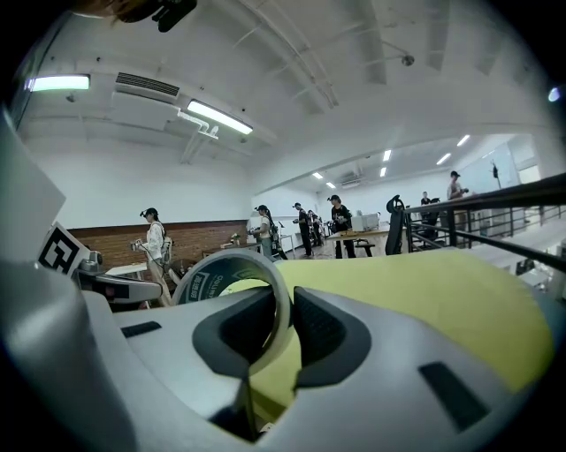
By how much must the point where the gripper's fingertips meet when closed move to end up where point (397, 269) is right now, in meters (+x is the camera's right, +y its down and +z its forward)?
(0.498, 0.147, 0.354)

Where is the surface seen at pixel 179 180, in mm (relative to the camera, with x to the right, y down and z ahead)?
(-2262, -932, 2380)

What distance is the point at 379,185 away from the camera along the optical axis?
15.136ft

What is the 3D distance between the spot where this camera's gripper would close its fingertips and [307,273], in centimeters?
61.8

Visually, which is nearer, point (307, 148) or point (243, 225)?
point (307, 148)

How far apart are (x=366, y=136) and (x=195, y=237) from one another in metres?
4.029

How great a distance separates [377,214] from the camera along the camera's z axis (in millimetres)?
2022

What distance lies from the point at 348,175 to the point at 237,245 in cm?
518.8

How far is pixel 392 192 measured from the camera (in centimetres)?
437.3

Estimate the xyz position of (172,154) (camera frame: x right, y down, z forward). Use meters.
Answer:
(-2.469, -1.519, 2.244)

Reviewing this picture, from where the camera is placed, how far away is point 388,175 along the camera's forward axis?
437.6 centimetres

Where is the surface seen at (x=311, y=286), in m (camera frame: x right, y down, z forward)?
(0.112, 0.256, 0.508)

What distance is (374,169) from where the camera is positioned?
15.362 ft

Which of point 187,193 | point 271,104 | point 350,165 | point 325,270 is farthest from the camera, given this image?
point 350,165

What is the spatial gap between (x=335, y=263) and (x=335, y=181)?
5.615m

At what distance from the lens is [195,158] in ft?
7.924

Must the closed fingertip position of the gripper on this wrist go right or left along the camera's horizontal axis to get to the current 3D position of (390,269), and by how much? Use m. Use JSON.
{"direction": "right", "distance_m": 0.478}

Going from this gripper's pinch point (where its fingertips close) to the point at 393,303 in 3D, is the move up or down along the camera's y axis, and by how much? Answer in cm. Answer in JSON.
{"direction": "down", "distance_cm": 16.9}

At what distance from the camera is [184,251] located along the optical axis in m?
2.402

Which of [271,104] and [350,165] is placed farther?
[350,165]

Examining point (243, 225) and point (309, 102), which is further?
point (243, 225)

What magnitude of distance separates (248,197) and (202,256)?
6.727ft

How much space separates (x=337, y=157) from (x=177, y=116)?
2.813m

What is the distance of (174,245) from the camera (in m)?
2.255

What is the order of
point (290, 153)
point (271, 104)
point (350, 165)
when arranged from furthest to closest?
1. point (350, 165)
2. point (290, 153)
3. point (271, 104)

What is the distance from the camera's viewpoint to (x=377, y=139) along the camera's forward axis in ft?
6.235

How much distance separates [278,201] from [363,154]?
10.822 ft
